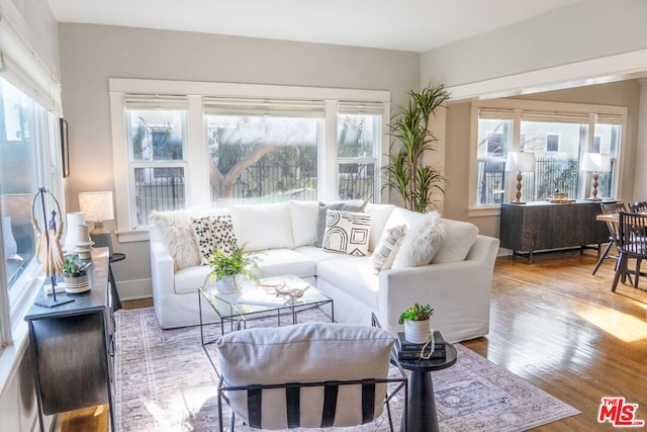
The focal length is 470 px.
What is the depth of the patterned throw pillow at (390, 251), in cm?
359.8
